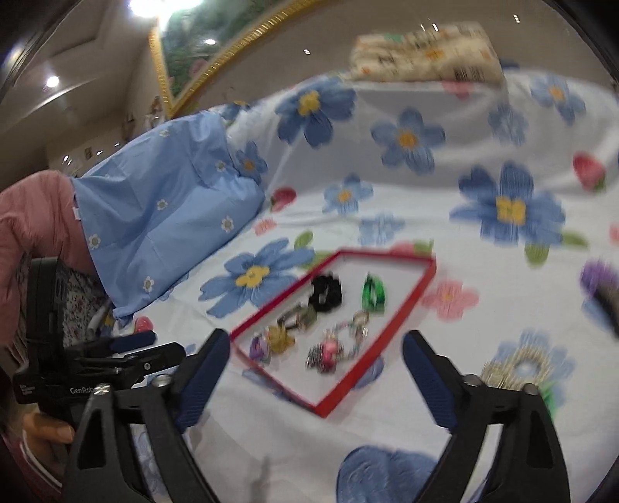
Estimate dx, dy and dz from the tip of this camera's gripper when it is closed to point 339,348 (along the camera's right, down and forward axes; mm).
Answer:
(30, 68, 155)

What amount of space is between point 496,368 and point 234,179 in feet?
3.011

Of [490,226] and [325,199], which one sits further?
[325,199]

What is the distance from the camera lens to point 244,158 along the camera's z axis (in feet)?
2.640

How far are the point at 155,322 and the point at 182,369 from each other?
0.514 meters

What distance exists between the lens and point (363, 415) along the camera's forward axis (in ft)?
0.635

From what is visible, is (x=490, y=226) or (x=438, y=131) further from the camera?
(x=438, y=131)

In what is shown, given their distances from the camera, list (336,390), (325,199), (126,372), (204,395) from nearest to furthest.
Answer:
(204,395), (126,372), (336,390), (325,199)

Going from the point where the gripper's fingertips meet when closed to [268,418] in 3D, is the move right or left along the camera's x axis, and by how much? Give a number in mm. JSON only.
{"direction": "left", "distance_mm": 44}

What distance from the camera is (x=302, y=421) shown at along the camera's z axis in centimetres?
18.0

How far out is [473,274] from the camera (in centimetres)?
30.5

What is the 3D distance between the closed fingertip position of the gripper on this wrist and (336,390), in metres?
0.118

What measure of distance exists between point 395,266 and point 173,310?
49.7cm

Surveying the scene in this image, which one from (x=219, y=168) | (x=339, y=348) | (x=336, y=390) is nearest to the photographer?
(x=336, y=390)

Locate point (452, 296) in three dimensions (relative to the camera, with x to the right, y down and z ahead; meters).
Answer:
(0.194, 0.043, 0.292)

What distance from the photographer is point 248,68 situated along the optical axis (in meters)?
0.804

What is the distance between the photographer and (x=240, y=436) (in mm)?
175

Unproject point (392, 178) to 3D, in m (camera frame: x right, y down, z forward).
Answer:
(0.197, -0.219, 0.552)

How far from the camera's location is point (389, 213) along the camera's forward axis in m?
0.532

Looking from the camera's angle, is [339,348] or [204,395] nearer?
[204,395]

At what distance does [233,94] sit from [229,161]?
46.6cm

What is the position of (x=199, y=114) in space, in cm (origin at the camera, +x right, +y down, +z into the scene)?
(-53.8, -70.9, 86.0)

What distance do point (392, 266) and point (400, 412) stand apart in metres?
0.271

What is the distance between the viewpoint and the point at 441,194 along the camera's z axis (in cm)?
49.1

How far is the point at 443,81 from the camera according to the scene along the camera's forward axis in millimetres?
389

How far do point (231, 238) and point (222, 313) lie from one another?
360 millimetres

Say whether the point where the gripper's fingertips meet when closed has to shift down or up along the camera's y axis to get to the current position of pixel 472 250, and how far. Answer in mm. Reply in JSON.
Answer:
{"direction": "up", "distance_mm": 63}
